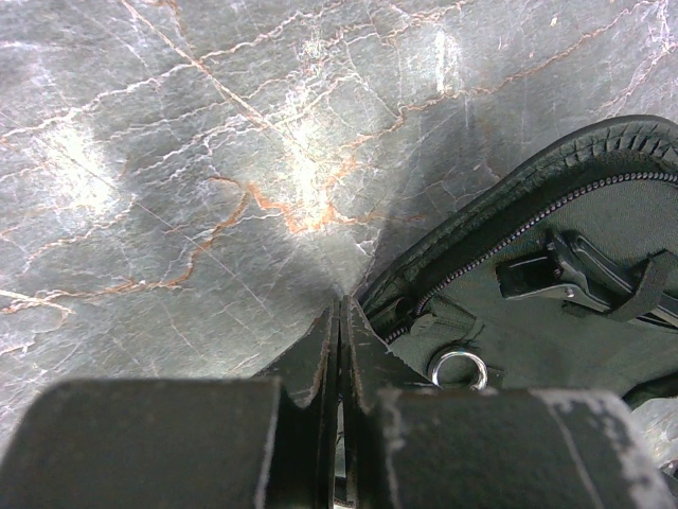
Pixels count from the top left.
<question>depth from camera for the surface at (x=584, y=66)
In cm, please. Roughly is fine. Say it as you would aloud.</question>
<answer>fifteen centimetres</answer>
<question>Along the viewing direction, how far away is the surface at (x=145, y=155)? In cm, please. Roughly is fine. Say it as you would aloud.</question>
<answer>eleven centimetres</answer>
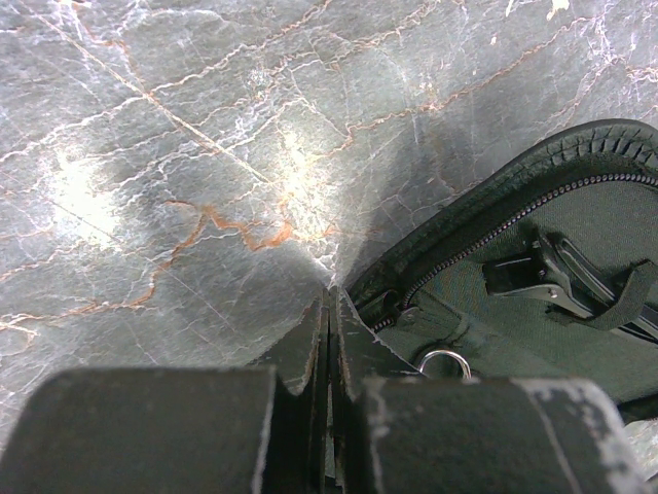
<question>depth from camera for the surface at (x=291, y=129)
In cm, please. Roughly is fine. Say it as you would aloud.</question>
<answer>thirteen centimetres</answer>
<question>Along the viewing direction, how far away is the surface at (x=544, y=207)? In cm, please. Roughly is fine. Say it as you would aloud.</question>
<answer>sixteen centimetres</answer>
